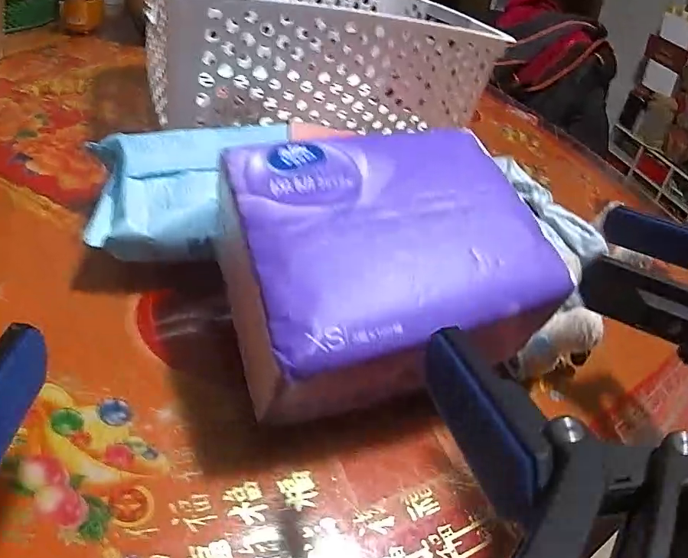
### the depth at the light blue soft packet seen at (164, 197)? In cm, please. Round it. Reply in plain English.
In this image, the depth of the light blue soft packet seen at (164, 197) is roughly 21 centimetres.

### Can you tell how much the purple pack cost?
No, I can't tell what it cost from the photo.

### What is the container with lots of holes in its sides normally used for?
It's a basket, normally used for holding and storing loose household items.

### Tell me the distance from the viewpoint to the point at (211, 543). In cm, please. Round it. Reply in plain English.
The distance between the lens and the point at (211, 543) is 14 centimetres.

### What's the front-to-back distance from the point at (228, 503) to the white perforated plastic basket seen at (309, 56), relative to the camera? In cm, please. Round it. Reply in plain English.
Relative to the point at (228, 503), the white perforated plastic basket seen at (309, 56) is further back by 13 centimetres.

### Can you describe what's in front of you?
A purple soft pack marked XS sits on a glossy orange surface printed with fruit and Chinese characters, with a light blue packet beside it. Behind them is a pale basket full of holes, and some crumpled cloth lies to the right. Dark blue and black gripper parts show at the edges of the view.

